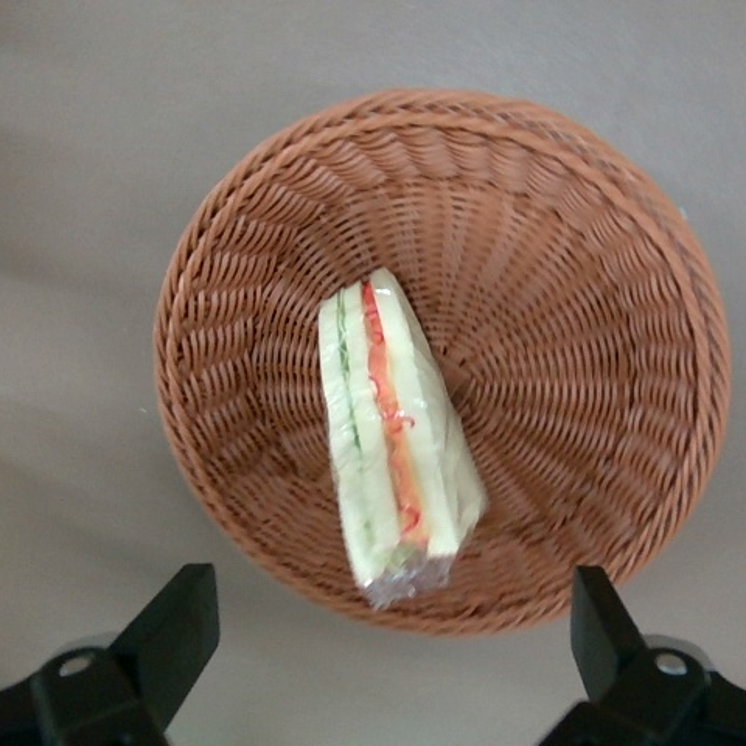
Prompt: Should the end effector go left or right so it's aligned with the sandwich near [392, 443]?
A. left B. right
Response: A.

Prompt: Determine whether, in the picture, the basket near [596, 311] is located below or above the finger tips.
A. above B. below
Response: A.

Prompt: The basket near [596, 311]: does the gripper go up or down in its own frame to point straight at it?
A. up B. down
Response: A.

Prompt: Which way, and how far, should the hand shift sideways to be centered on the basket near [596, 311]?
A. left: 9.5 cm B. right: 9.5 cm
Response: B.

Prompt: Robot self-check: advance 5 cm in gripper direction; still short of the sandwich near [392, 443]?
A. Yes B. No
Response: A.

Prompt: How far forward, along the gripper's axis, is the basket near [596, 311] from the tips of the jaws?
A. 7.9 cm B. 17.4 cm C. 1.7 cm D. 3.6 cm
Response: B.

